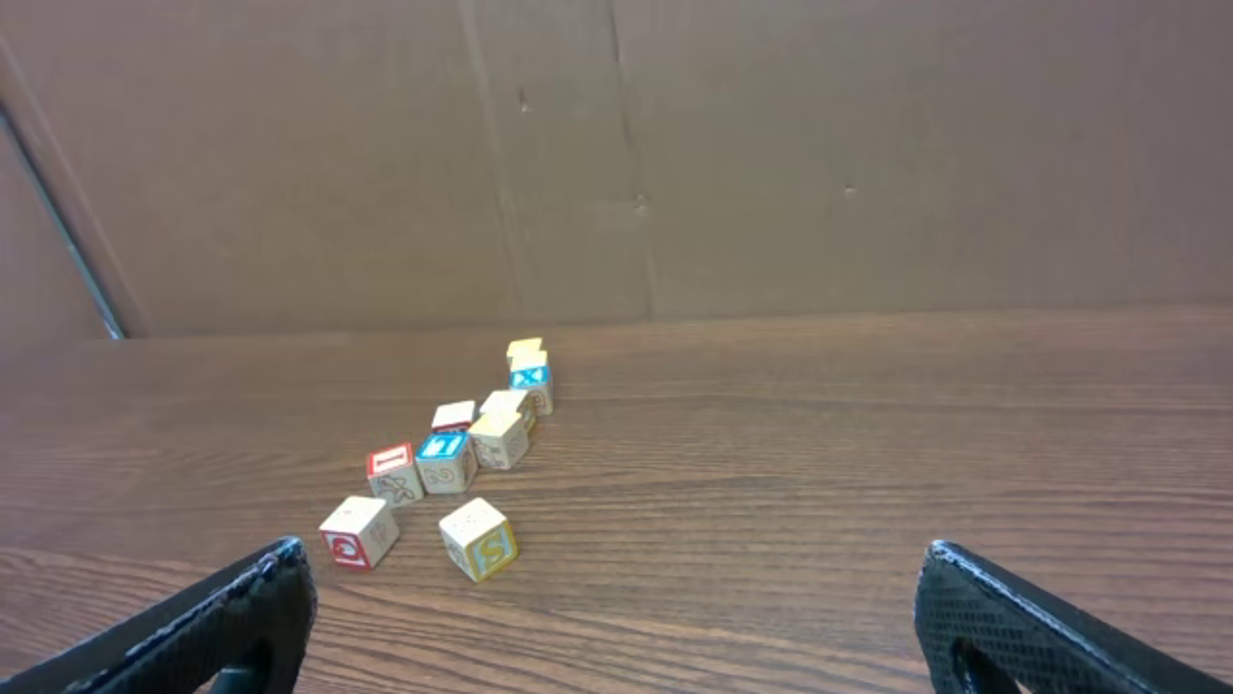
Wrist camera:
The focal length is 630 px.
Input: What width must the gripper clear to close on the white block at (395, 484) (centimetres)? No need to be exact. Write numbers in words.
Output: Three centimetres
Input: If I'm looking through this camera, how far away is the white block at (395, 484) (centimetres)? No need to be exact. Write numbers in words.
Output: Forty-two centimetres
